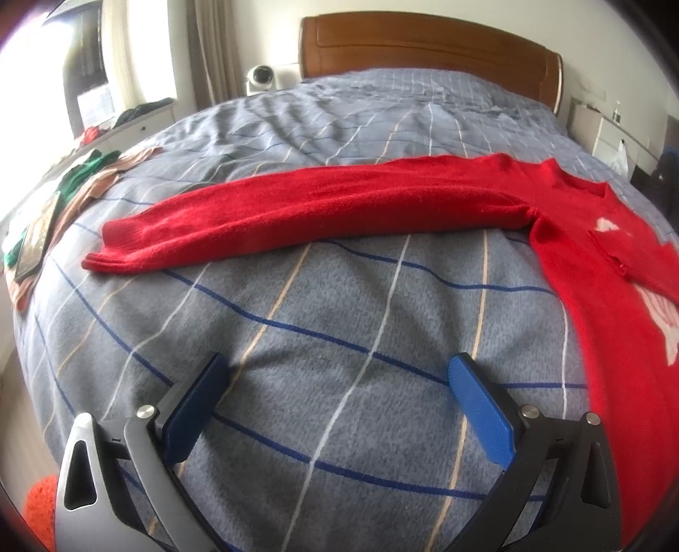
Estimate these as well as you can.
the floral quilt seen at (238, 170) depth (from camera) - Not visible.
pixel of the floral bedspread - Not in frame.
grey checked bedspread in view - Yes.
